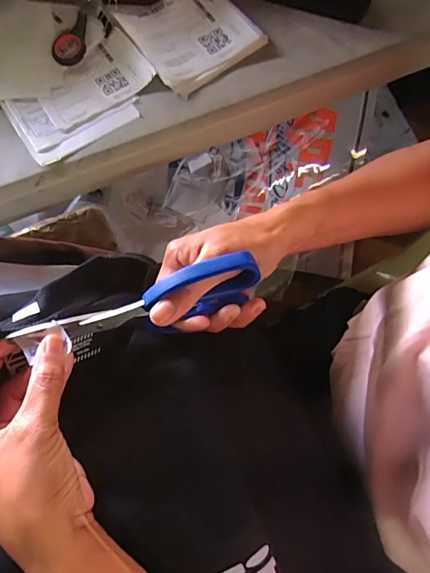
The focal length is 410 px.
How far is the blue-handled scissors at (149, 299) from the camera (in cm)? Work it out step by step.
Opposite edges: (14, 343), (254, 257)
Real span parallel to the image plane ≈ 16.8 cm
Apparent span = √((254 - 14)² + (343 - 257)²) = 255 px
Distance from the camera = focal length × real span / apparent span = 410 × 16.8 / 255 = 27.0 cm
